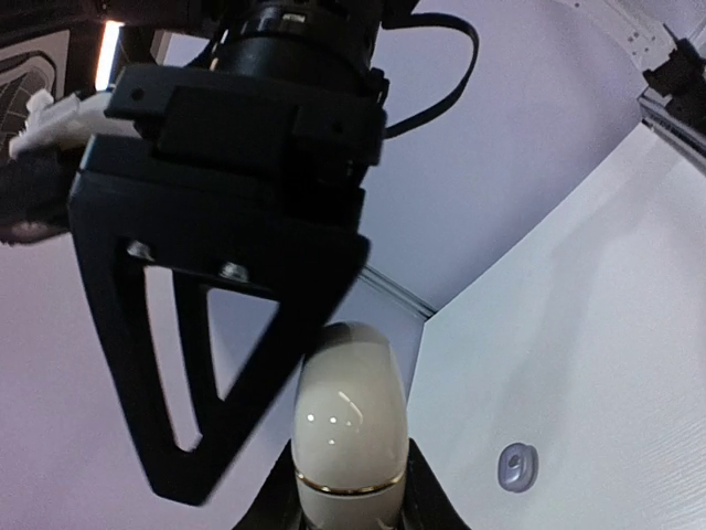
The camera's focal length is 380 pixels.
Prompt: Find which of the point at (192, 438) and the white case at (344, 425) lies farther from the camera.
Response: the point at (192, 438)

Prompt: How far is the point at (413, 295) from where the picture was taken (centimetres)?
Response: 98.6 cm

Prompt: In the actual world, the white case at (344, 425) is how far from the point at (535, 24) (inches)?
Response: 29.0 in

